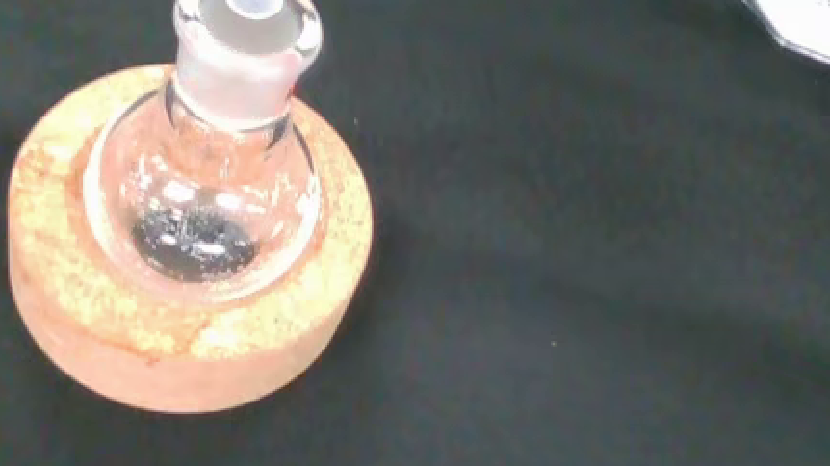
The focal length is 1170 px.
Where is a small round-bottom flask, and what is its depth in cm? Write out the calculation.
Pixel: (201, 180)
Opposite edges: (126, 109), (314, 172)
Apparent size = √((314 - 126)² + (172 - 109)²) = 198 px
Real size ≈ 4.2 cm
Depth = focal length · real size / apparent size = 1170 · 4.2 / 198 = 24.8 cm
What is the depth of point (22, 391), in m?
0.26
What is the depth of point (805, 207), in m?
0.37
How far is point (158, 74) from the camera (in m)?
0.28
